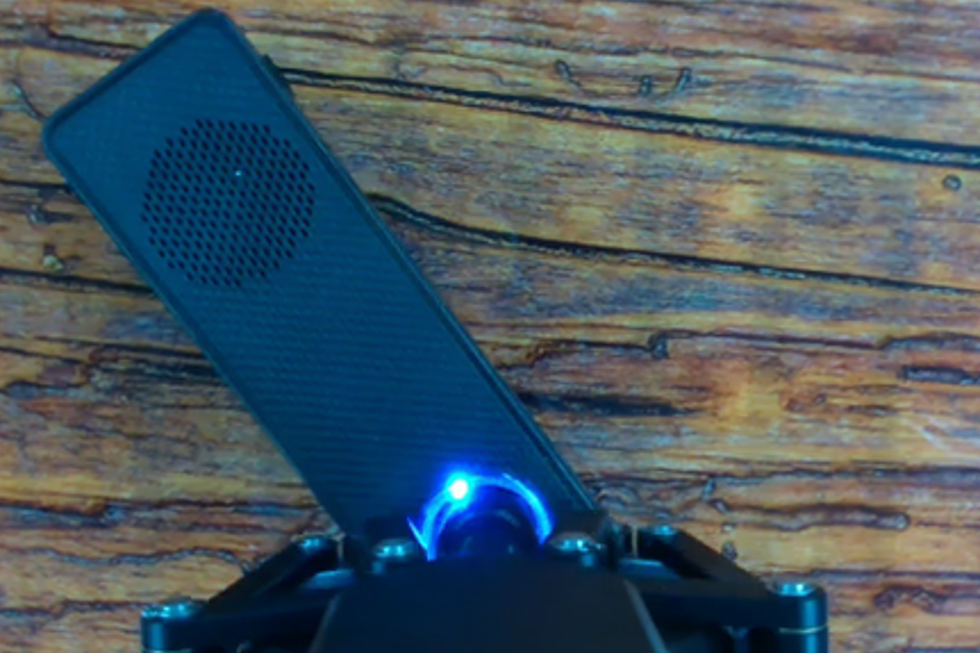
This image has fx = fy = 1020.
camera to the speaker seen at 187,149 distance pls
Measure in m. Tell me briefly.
The speaker seen at 187,149 has a depth from the camera of 0.268 m.

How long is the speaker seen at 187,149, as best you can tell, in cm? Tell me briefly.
The estimated length of the speaker seen at 187,149 is 13.9 cm.

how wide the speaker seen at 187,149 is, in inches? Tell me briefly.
A gripper closing on the speaker seen at 187,149 needs an opening of about 2.3 in.

